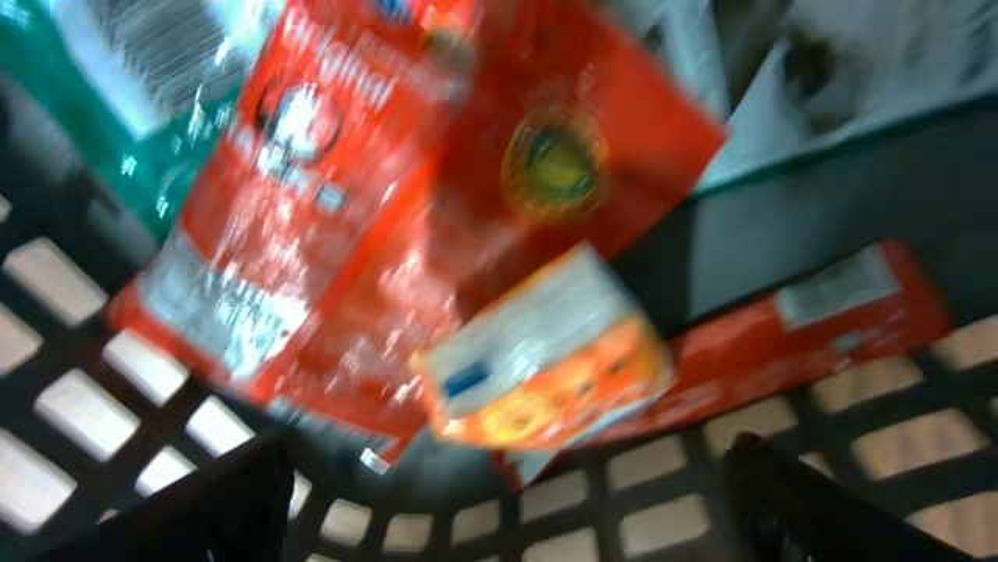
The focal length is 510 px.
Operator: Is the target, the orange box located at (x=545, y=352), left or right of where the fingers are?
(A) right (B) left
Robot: (A)
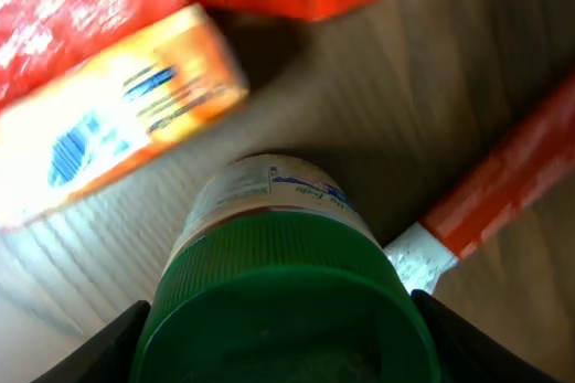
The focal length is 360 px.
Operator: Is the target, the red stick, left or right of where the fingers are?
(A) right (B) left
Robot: (A)
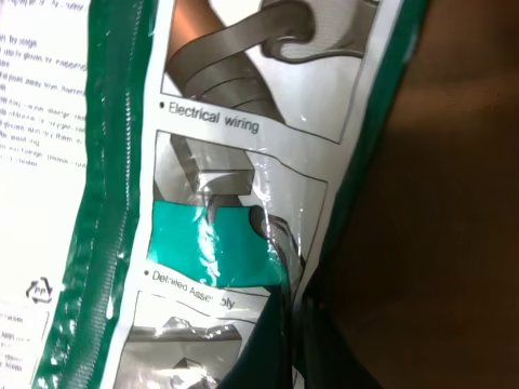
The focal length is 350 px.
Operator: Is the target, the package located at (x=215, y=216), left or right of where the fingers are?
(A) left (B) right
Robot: (A)
